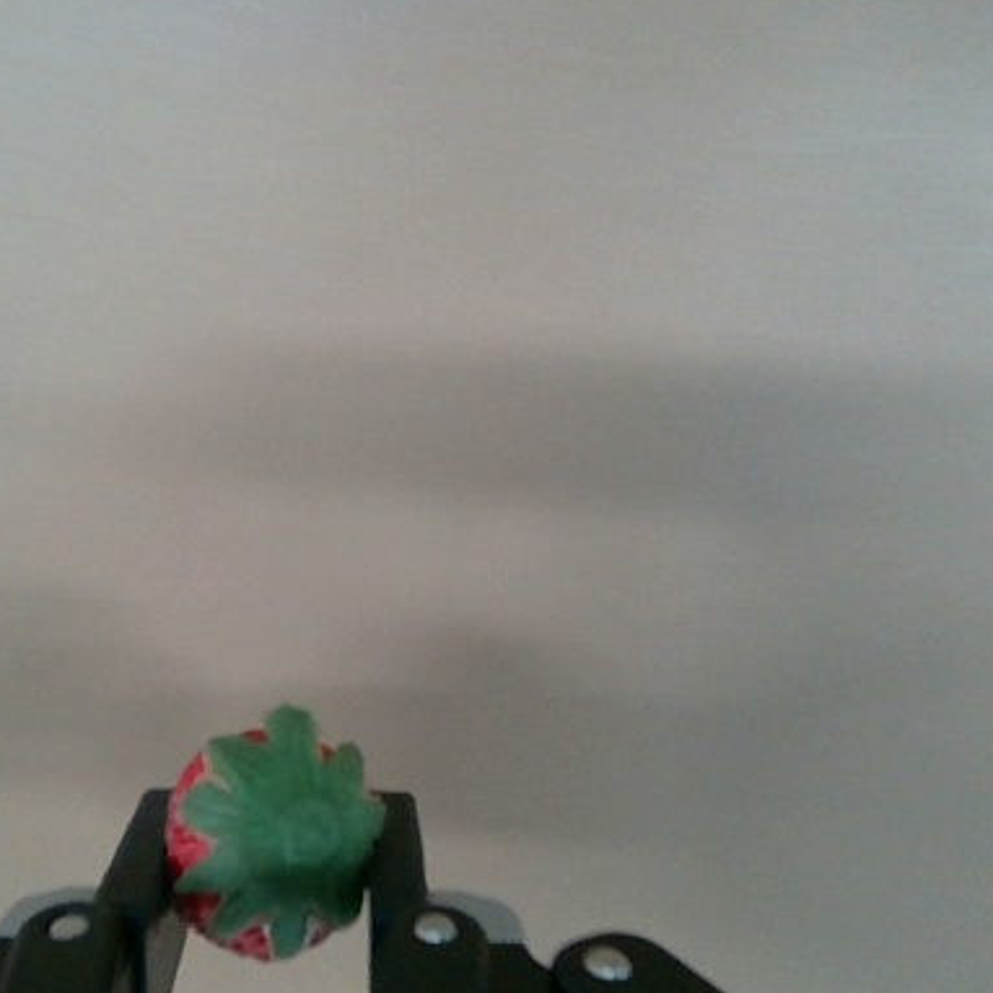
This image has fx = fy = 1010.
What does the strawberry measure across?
Maybe 0.030 m.
